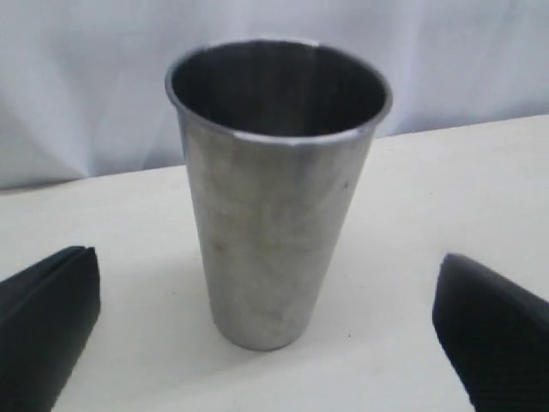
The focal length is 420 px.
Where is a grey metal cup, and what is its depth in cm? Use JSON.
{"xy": [274, 188], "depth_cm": 16.0}
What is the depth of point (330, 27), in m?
0.352
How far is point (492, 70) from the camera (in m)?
0.434
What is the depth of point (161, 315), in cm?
25.2
